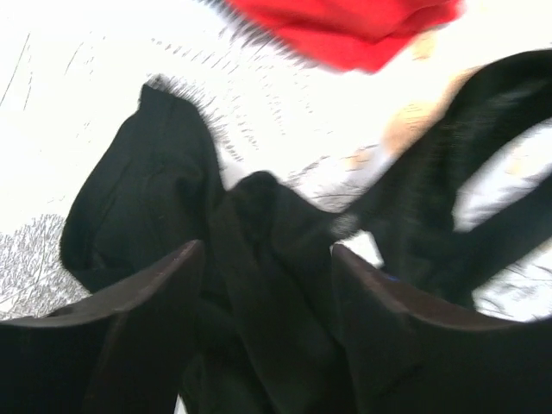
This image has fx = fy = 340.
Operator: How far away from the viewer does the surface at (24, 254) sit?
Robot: 19.5 centimetres.
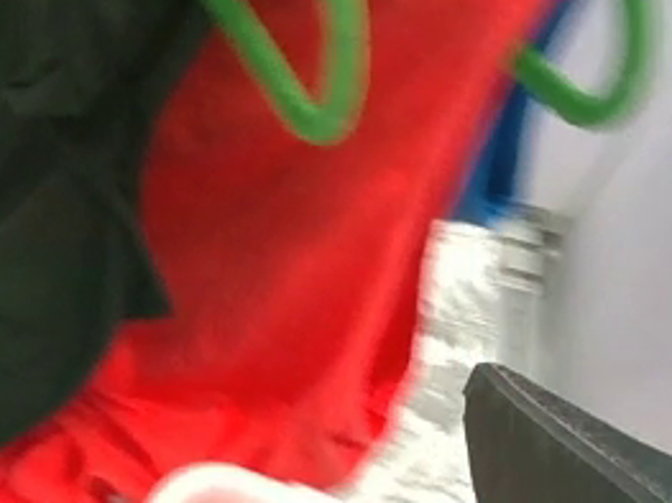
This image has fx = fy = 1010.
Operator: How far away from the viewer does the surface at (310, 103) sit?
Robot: 34.3 centimetres.
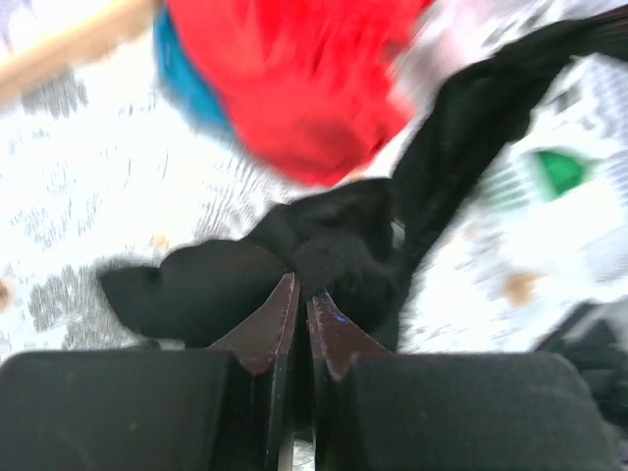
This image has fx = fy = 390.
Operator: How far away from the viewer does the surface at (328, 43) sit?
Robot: 39.3 centimetres.
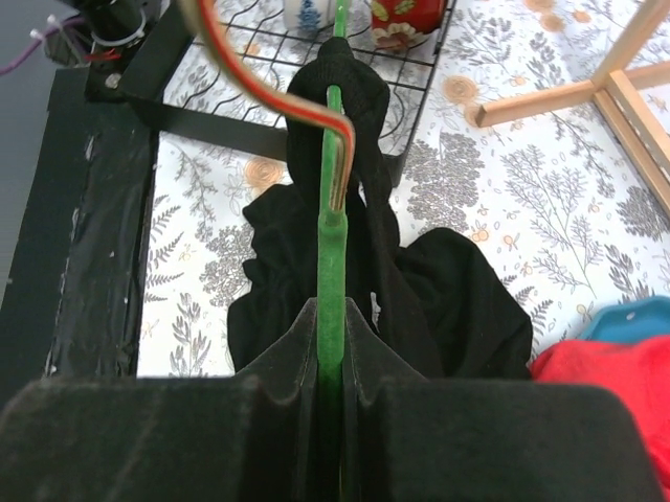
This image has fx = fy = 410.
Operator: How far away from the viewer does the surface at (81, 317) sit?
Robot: 37.5 centimetres.
